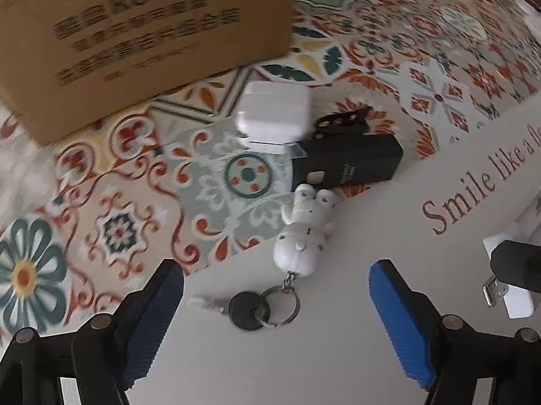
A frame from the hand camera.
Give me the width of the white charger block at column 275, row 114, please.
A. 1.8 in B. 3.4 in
A
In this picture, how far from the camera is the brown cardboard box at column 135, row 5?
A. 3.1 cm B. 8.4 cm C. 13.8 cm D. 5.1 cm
C
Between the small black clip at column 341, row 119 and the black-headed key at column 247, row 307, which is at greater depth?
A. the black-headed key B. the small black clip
B
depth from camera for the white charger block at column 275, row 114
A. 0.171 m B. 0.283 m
A
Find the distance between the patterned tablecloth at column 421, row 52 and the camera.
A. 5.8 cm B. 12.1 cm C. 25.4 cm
C
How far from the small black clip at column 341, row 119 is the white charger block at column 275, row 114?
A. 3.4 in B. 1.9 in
B
